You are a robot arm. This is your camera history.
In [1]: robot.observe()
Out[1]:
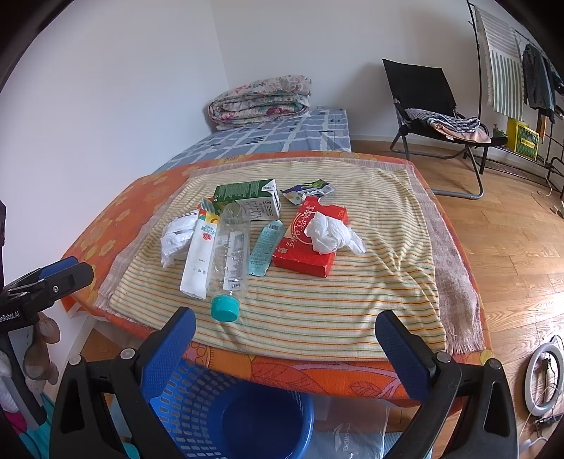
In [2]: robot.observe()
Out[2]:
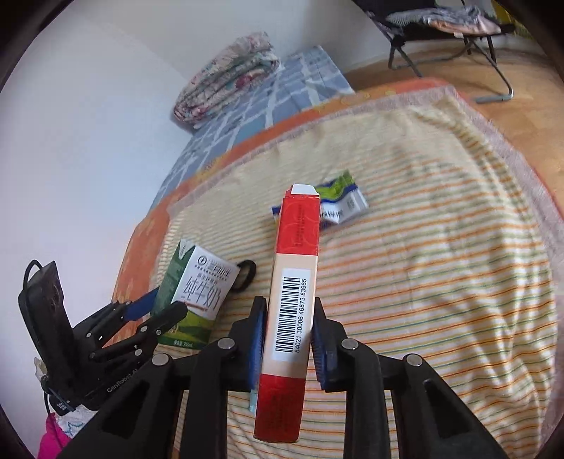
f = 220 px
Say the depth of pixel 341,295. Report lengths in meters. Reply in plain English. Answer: Pixel 341,295 lies at roughly 0.178 m from the camera.
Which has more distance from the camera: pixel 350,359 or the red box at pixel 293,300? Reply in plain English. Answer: Looking at the red box at pixel 293,300 and pixel 350,359, the one further back is the red box at pixel 293,300.
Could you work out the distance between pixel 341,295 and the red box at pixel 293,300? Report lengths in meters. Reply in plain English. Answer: Going straight from pixel 341,295 to the red box at pixel 293,300 covers 0.092 m.
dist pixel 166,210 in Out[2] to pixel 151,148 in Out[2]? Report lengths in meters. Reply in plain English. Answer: The vector from pixel 166,210 in Out[2] to pixel 151,148 in Out[2] has a length of 0.696 m.
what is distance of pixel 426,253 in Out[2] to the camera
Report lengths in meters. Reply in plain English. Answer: From the lens, pixel 426,253 in Out[2] is about 0.152 m away.
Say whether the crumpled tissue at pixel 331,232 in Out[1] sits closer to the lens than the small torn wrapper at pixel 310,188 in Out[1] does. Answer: yes
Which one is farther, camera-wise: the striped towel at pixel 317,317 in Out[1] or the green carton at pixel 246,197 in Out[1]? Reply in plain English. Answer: For the striped towel at pixel 317,317 in Out[1] versus the green carton at pixel 246,197 in Out[1], the deeper object is the green carton.
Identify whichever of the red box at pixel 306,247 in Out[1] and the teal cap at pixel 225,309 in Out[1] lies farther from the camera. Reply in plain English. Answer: Looking at the red box at pixel 306,247 in Out[1] and the teal cap at pixel 225,309 in Out[1], the one further back is the red box.
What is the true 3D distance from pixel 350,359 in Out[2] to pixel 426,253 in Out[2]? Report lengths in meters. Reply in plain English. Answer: From pixel 350,359 in Out[2] to pixel 426,253 in Out[2] it is 0.129 m.
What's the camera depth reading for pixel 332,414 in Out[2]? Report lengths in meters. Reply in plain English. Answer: The depth of pixel 332,414 in Out[2] is 0.130 m.
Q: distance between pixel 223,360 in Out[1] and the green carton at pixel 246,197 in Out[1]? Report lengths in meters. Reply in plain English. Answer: The segment joining pixel 223,360 in Out[1] and the green carton at pixel 246,197 in Out[1] has a length of 0.240 m.
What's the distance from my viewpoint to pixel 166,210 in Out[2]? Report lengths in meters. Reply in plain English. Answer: The distance between the lens and pixel 166,210 in Out[2] is 0.601 m.
